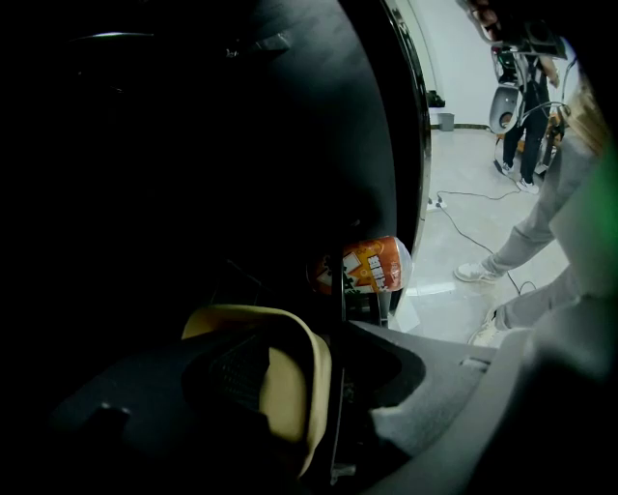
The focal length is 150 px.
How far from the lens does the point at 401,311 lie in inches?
24.82

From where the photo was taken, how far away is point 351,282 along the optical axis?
16.3 centimetres

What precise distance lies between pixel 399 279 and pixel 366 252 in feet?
0.15

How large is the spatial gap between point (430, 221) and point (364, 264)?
106.4 cm

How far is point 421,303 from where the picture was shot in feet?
1.97

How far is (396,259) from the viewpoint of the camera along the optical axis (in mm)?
138

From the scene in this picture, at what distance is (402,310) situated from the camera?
24.81 inches

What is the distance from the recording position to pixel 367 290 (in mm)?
159

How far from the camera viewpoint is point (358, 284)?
0.525 ft

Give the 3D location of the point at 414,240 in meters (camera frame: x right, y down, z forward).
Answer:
(0.183, -0.013, 0.219)

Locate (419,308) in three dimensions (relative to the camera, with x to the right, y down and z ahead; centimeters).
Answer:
(55.0, 30.4, 59.1)

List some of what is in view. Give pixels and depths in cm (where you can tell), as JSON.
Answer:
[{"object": "pale yellow container", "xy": [289, 372]}, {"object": "orange can", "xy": [372, 263], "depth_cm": 15.0}]

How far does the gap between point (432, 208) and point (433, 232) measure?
0.23 metres

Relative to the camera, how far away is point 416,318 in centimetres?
57.0
